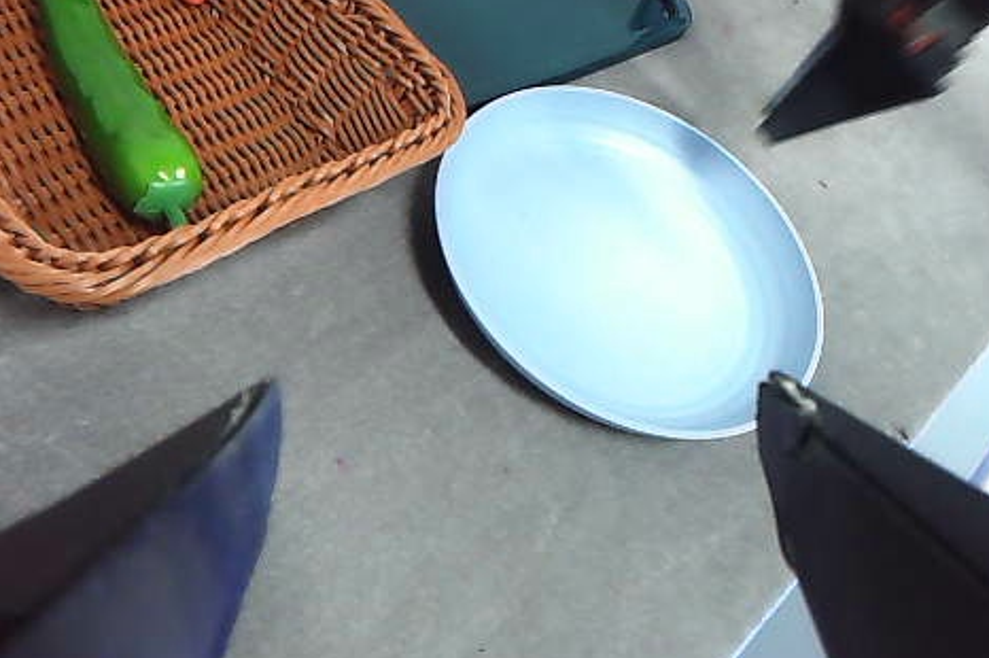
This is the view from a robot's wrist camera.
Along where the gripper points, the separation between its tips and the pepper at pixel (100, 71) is 0.259 m.
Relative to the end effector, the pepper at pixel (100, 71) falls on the left.
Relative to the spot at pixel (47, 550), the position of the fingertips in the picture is higher.
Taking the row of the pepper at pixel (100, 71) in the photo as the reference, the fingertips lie below it.
